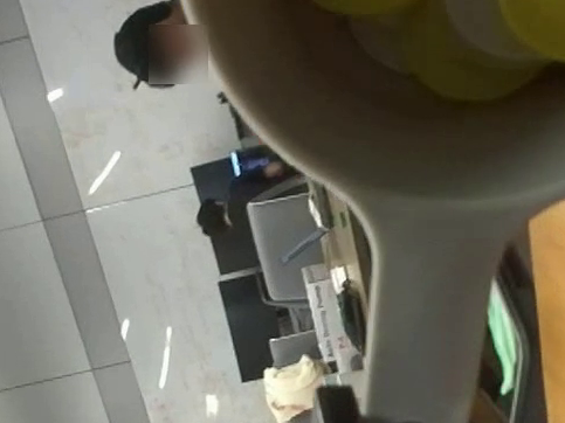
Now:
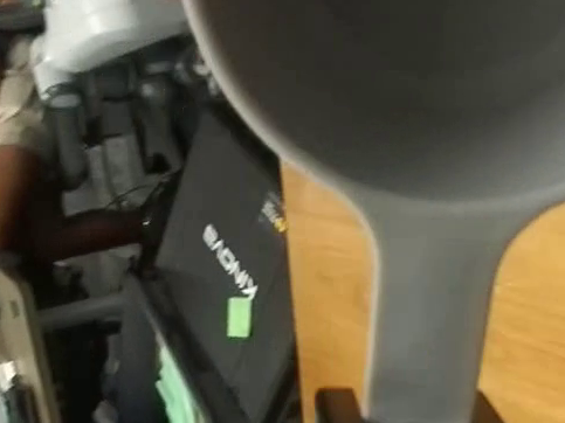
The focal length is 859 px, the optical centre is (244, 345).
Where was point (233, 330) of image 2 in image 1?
hidden
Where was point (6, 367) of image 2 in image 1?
[339, 271]
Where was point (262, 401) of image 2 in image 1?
out of view
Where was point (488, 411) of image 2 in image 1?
on the gripper
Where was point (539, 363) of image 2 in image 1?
out of view
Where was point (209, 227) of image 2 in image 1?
hidden
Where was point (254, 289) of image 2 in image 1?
out of view
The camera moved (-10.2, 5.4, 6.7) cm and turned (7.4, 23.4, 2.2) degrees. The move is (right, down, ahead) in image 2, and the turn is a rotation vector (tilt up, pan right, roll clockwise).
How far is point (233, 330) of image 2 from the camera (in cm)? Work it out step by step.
In image 1: hidden, so can't triangulate
Estimated depth ≈ 180.9 cm
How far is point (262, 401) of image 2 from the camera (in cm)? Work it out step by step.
In image 1: out of view, so can't triangulate
Estimated depth ≈ 171.1 cm
